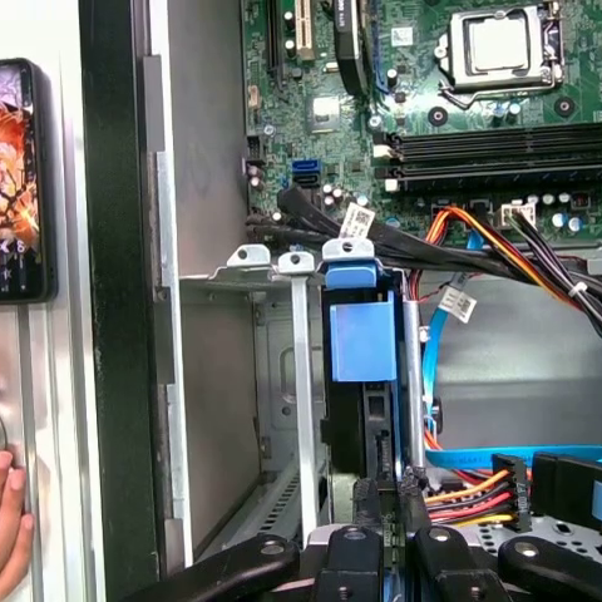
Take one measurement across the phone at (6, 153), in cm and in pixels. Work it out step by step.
Physical size ≈ 16.7 cm
Endpoints: (6, 60), (6, 304)
Size in the image = 304 − 60 = 244 px
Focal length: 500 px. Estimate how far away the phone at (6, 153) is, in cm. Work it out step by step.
Depth = focal length × physical size / size in the image = 500 × 16.7 / 244 = 34.2 cm
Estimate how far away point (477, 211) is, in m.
0.271
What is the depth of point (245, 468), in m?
0.286
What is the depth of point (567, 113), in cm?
29.4
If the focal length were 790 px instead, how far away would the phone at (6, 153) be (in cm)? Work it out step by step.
Depth = focal length × physical size / size in the image = 790 × 16.7 / 244 = 54.1 cm
